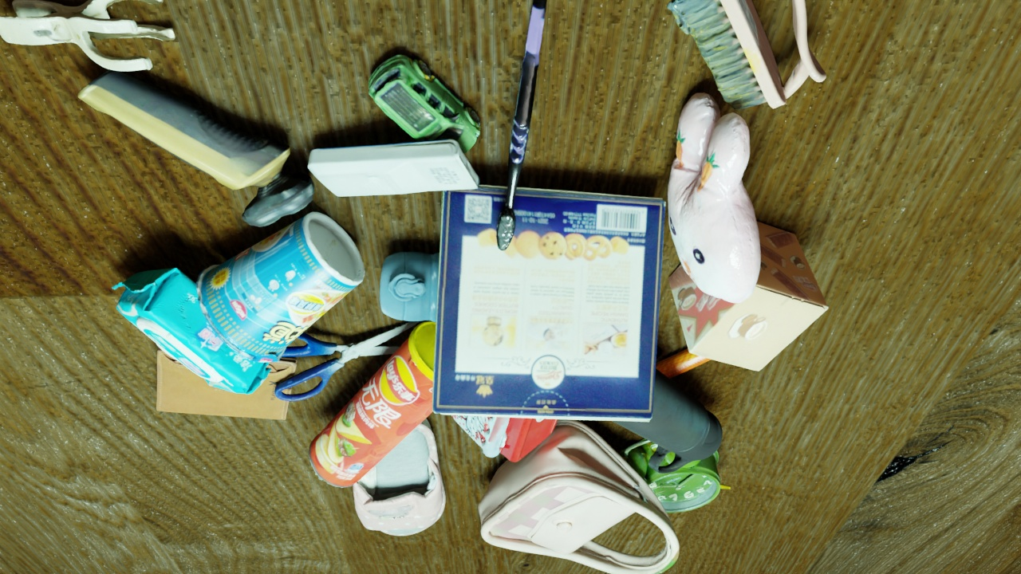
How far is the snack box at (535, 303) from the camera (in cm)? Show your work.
Edges: (549, 189), (549, 418)
Real span ~ 18.6 cm
Apparent span = 418 - 189 = 229 px
Focal length ~ 730 px
Depth = focal length * real span / apparent span = 730 * 18.6 / 229 = 59.3 cm
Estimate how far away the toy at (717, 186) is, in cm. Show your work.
Edges: (701, 93), (721, 300)
Real span ~ 15.8 cm
Apparent span = sqrt((721 - 701)**2 + (300 - 93)**2) = 208 px
Depth = focal length * real span / apparent span = 730 * 15.8 / 208 = 55.5 cm
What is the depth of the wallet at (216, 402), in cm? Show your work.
Edges: (156, 361), (295, 370)
Real span ~ 14.3 cm
Apparent span = sqrt((295 - 156)**2 + (370 - 361)**2) = 139 px
Depth = focal length * real span / apparent span = 730 * 14.3 / 139 = 75.1 cm
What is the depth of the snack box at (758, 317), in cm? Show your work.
Edges: (685, 342), (812, 271)
Real span ~ 12.8 cm
Apparent span = sqrt((812 - 685)**2 + (342 - 271)**2) = 145 px
Depth = focal length * real span / apparent span = 730 * 12.8 / 145 = 64.4 cm
